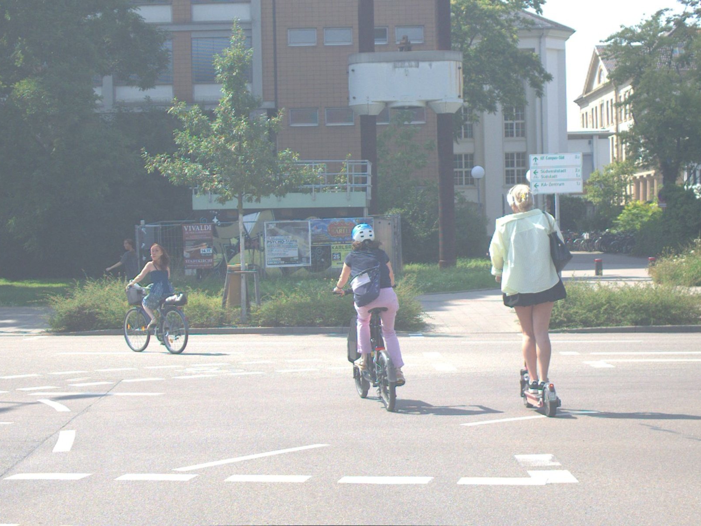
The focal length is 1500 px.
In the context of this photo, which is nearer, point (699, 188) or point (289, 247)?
point (289, 247)

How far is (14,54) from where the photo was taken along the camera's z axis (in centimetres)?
4339

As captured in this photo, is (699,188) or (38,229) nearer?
(38,229)

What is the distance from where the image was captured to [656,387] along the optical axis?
597 inches

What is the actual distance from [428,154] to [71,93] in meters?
17.6

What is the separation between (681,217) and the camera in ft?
209

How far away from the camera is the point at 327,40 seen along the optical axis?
6809 cm

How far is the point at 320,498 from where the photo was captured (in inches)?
330

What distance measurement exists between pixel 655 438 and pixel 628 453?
36.9 inches

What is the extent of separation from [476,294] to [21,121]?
1398 cm

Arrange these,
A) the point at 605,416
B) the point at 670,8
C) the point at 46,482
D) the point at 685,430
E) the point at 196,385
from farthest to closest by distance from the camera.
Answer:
1. the point at 670,8
2. the point at 196,385
3. the point at 605,416
4. the point at 685,430
5. the point at 46,482

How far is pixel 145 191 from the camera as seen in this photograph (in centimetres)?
4815

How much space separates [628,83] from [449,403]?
185 ft

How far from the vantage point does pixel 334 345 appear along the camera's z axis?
2386 cm

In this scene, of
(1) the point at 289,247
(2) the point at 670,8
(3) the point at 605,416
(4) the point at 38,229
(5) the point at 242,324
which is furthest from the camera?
(2) the point at 670,8

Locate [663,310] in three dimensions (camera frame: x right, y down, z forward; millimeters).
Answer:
(5854, 882, 28154)

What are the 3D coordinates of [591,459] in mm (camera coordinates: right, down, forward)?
(1550, 1255, 9706)

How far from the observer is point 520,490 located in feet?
27.9

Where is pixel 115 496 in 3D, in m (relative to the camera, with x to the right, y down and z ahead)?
(-1.35, 1.33, 8.59)

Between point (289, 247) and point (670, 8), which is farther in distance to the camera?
point (670, 8)

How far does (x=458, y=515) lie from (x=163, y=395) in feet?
25.9

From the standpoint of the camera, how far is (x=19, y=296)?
3894 cm

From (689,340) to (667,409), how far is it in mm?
11359
